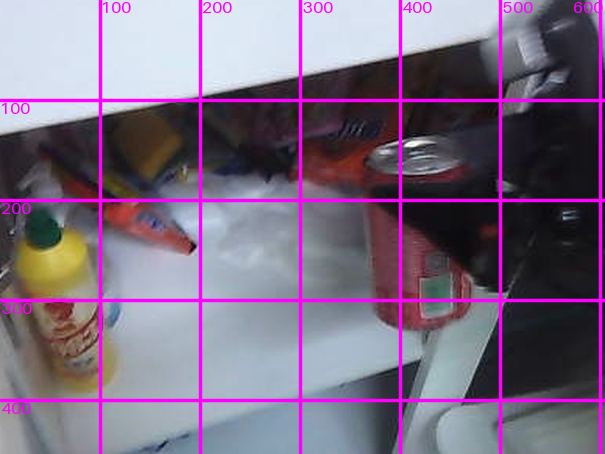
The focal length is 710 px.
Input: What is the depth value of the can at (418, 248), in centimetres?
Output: 40.3
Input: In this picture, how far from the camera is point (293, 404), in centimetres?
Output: 116.5
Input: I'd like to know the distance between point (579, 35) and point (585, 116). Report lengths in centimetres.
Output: 4.4
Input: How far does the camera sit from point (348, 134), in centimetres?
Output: 86.3
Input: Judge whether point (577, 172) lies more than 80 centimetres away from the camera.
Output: No.
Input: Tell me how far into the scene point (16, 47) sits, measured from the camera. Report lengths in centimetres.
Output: 33.7
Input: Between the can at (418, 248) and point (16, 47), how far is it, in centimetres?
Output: 23.3
